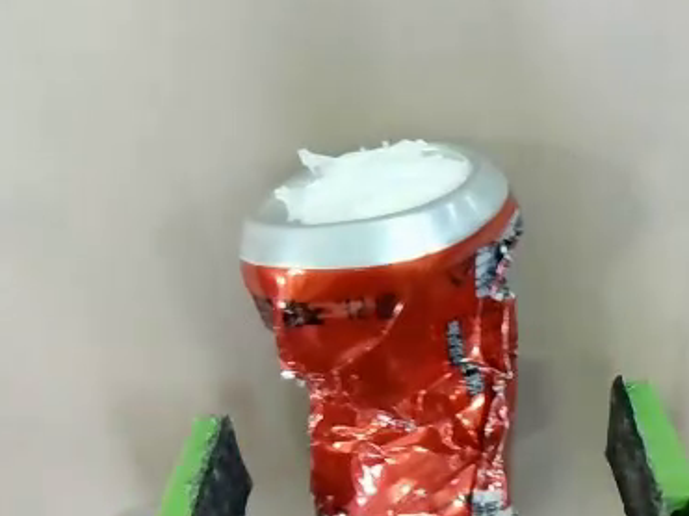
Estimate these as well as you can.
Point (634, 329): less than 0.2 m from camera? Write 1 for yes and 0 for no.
1

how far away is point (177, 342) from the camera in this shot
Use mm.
About 169 mm.

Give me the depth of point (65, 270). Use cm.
About 16.5 cm.

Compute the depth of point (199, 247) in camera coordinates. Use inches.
I'd say 6.3 in.

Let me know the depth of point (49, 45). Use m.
Roughly 0.145 m from the viewpoint.

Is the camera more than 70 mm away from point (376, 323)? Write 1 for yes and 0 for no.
1

